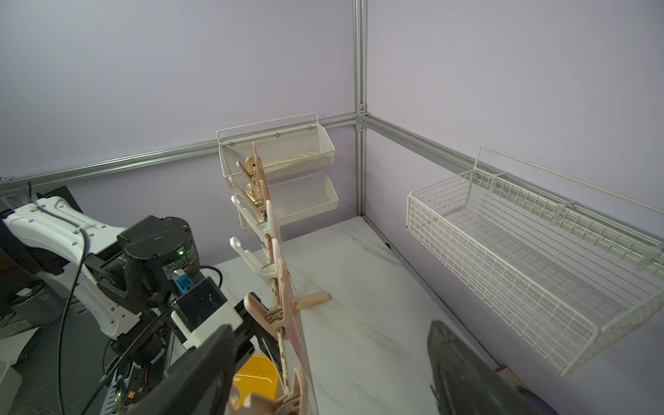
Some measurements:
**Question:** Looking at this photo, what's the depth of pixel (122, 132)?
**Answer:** Around 63.1 cm.

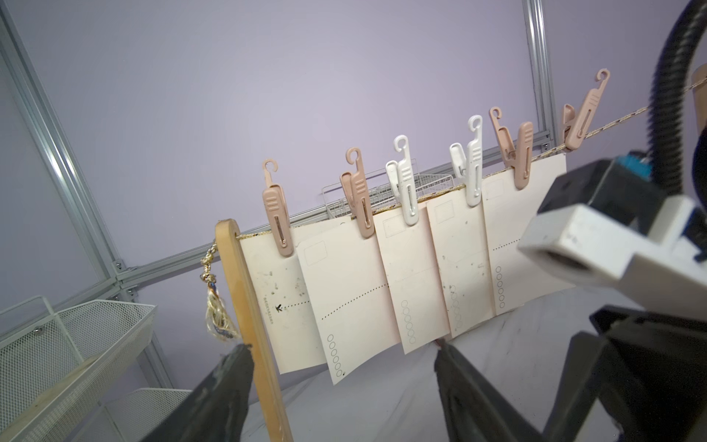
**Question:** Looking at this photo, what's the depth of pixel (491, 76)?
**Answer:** Around 68.4 cm.

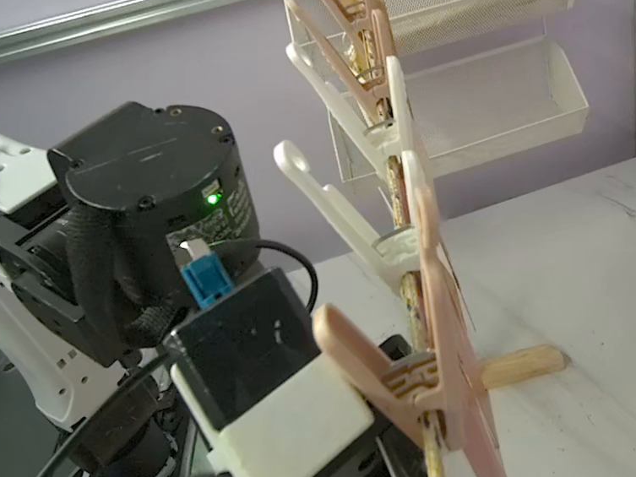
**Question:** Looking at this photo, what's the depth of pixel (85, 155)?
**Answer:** Around 24.4 cm.

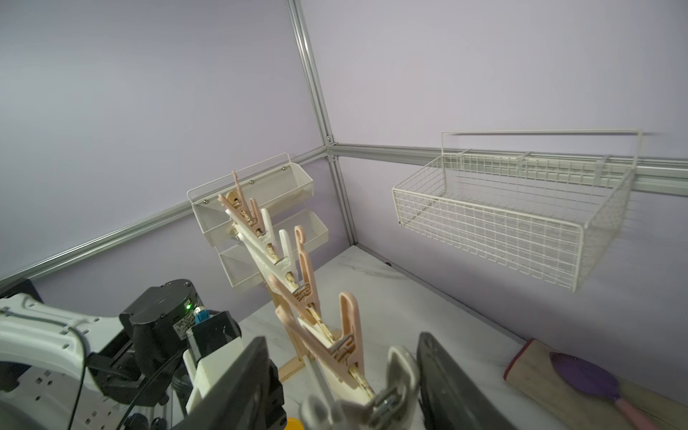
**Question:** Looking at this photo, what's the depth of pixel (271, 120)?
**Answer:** Around 78.4 cm.

